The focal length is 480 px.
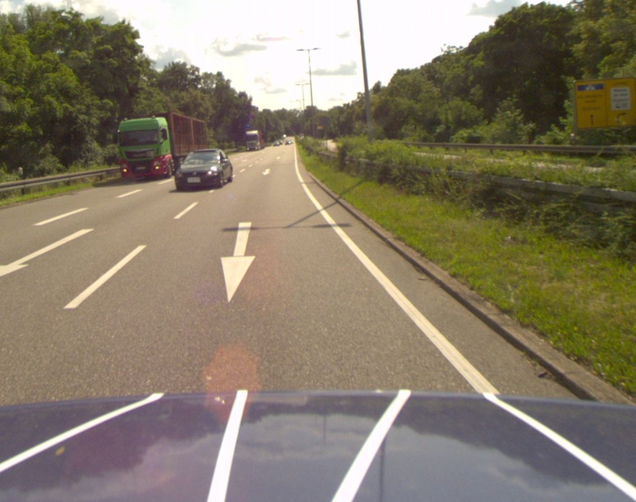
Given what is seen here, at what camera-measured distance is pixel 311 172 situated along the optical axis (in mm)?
23900

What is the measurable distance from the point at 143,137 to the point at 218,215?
1702 cm

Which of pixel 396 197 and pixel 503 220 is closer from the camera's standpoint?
pixel 503 220

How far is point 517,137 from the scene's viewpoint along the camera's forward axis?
41077 millimetres

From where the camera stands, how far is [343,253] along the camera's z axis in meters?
7.48

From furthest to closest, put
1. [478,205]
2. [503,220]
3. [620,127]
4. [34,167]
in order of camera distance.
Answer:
1. [34,167]
2. [620,127]
3. [478,205]
4. [503,220]

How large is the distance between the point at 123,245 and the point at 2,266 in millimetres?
1948

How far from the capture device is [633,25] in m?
41.9

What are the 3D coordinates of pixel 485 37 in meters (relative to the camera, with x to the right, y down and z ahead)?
(21.48, -27.69, 62.24)

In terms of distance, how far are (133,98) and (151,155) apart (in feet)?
66.6

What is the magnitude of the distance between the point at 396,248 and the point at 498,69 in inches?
2383

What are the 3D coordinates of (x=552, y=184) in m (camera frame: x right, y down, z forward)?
(3.14, -0.97, 7.14)

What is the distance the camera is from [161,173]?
24632 millimetres

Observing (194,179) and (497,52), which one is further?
(497,52)

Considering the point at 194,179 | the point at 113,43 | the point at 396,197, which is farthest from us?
the point at 113,43

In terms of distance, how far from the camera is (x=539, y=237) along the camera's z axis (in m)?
6.78

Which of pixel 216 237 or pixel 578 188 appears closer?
pixel 578 188

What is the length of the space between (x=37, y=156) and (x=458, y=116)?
40.6m

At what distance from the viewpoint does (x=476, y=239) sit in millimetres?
7277

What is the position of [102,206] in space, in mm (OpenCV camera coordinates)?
(-6856, -1307, 14328)

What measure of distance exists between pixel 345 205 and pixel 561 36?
62331 millimetres

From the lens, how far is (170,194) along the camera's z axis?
1726 cm

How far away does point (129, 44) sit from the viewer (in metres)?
37.5
